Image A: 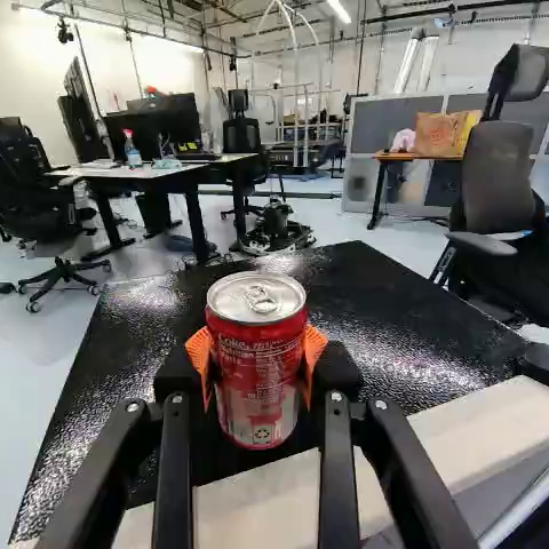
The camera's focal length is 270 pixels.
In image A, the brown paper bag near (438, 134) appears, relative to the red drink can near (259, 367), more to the right.
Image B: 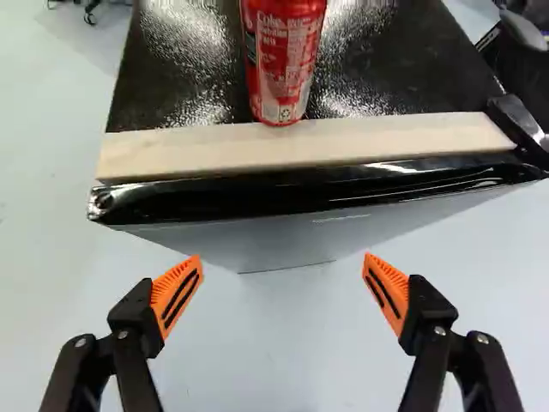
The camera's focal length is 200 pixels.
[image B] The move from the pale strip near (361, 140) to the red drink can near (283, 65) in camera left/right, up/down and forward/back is 0.079 meters left, 0.036 meters up and 0.056 meters back.
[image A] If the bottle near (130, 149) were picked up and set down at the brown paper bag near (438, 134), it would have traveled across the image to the right.
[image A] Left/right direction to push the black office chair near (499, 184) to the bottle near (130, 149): left.
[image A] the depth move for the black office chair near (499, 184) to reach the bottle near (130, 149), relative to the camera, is farther
